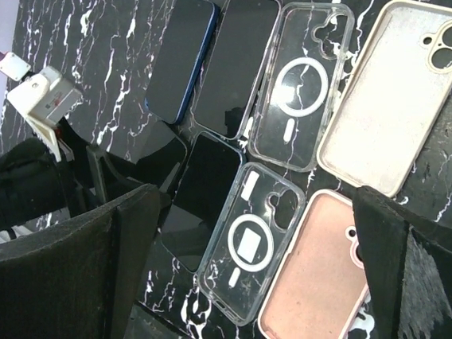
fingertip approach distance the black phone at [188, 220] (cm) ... 10.9
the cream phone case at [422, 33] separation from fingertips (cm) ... 20.7
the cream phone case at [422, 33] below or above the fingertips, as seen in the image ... above
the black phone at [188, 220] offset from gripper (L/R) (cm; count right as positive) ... -8.5
